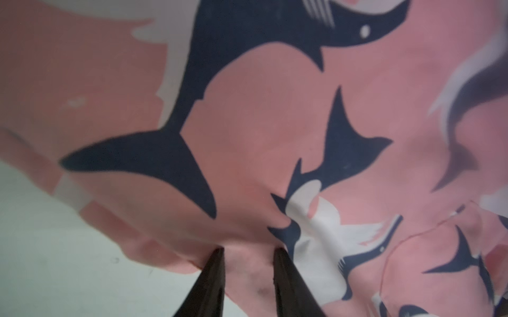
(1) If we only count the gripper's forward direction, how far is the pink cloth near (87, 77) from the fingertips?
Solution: 8mm
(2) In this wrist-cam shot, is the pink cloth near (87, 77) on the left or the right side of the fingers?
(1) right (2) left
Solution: 2
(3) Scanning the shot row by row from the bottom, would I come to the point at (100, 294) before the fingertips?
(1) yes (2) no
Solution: 1
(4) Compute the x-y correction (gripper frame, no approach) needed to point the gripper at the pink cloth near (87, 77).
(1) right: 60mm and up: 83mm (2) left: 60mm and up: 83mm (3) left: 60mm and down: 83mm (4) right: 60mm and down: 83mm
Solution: 2
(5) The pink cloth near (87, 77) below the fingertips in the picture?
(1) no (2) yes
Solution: 1
